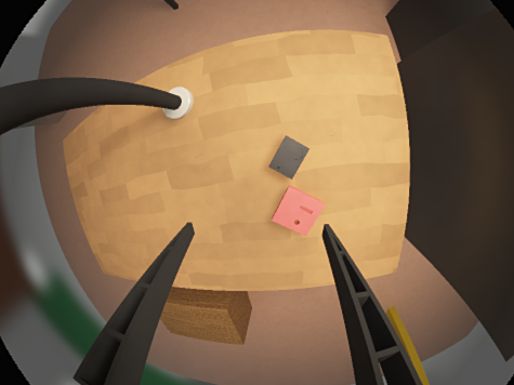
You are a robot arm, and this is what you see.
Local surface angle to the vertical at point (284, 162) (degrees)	89
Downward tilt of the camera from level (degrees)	73
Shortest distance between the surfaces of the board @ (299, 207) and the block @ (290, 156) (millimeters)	18
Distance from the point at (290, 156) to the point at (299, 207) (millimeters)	126
